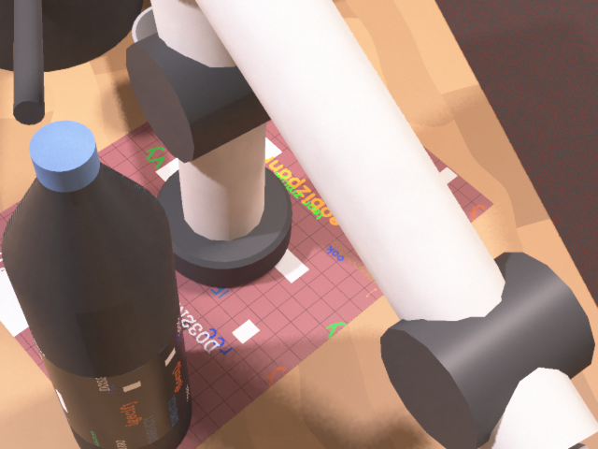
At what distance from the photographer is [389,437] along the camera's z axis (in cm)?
68.9

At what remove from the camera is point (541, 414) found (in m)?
0.510

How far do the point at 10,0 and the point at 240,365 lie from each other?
0.365 meters

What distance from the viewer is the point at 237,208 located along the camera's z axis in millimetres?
704

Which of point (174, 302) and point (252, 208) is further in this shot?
point (252, 208)

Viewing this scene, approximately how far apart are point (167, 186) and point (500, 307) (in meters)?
0.331

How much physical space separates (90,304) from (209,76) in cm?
17.8

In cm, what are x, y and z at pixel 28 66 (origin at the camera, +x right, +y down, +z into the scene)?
(-19.8, -11.5, 69.0)

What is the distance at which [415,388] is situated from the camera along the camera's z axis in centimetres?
55.1

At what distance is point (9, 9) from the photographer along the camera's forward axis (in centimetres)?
80.4

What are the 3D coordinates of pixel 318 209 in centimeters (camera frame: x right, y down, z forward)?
(1.6, -1.3, 79.9)

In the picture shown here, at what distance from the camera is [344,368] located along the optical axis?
2.356 ft

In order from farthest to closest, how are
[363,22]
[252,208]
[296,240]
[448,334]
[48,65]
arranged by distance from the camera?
[363,22] → [48,65] → [296,240] → [252,208] → [448,334]

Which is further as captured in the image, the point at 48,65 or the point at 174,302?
the point at 48,65

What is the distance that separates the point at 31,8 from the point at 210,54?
241 mm

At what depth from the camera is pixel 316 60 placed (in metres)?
0.506

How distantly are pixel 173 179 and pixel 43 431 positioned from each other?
8.71 inches

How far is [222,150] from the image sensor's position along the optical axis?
642 mm

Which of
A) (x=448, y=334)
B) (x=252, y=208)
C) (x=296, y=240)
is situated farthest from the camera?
(x=296, y=240)

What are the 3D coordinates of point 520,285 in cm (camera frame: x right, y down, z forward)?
(12.6, 3.5, 53.4)

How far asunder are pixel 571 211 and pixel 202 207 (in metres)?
1.223

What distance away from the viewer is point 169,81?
0.572 meters
